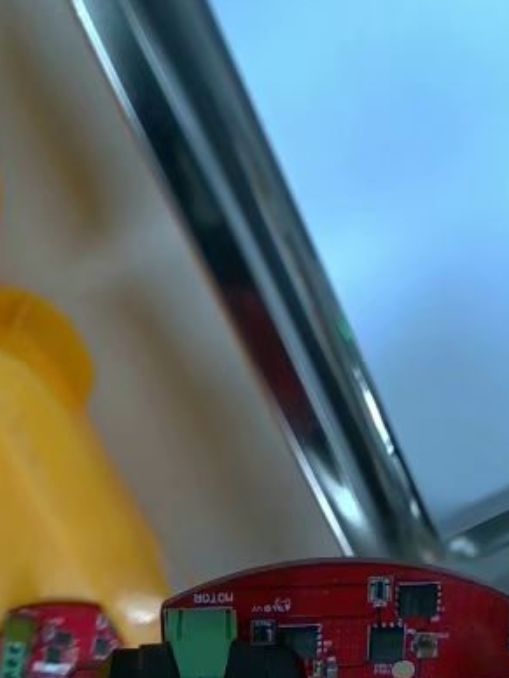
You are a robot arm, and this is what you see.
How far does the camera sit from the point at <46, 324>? approximately 19.5 centimeters
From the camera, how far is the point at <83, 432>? approximately 14.6 centimeters
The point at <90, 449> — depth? approximately 14.6 centimeters
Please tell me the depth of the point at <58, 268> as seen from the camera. approximately 19.6 centimeters
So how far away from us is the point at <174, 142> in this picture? approximately 17.3 centimeters
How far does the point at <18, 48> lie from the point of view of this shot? approximately 17.6 centimeters
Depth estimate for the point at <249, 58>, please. approximately 18.2 centimeters
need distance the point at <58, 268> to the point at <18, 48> approximately 6.0 centimeters
